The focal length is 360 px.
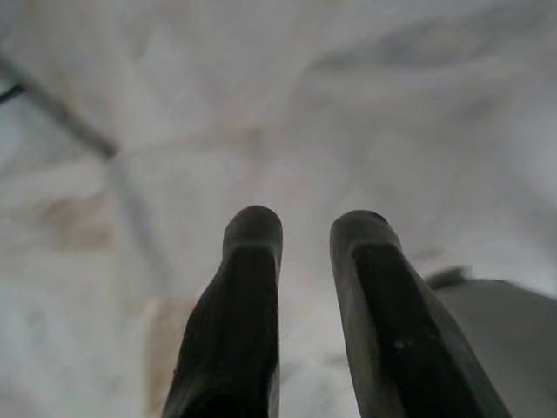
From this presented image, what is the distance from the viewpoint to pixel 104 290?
0.779 metres

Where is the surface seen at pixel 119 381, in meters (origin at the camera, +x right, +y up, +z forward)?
(-0.357, -0.374, 0.771)

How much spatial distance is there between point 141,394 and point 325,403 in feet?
1.302

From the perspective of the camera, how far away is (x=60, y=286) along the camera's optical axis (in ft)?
2.632

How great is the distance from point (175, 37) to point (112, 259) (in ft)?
1.652

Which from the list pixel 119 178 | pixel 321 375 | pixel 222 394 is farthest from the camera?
pixel 119 178

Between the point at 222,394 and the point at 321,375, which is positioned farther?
the point at 321,375

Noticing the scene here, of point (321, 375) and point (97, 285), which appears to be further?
point (97, 285)

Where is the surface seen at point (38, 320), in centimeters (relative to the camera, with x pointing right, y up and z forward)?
(-56.4, -25.5, 81.5)

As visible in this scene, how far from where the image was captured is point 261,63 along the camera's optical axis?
751 mm

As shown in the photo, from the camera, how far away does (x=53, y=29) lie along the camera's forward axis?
2.671 ft

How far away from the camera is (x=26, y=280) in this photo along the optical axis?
2.699 feet

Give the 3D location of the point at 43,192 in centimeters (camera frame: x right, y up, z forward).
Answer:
(-55.2, 4.0, 81.3)

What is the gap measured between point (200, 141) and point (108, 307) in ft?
1.368

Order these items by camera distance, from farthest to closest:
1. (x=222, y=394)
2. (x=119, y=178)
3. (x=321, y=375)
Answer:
1. (x=119, y=178)
2. (x=321, y=375)
3. (x=222, y=394)

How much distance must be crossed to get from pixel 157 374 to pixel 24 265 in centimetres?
41.0

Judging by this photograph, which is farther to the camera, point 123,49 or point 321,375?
point 123,49

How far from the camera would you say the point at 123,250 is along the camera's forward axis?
0.773 meters

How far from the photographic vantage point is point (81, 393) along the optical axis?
791mm

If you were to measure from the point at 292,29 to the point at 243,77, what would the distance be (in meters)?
0.146

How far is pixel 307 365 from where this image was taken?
2.189ft

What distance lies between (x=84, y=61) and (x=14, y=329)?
2.119 feet

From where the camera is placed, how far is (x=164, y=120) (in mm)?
774
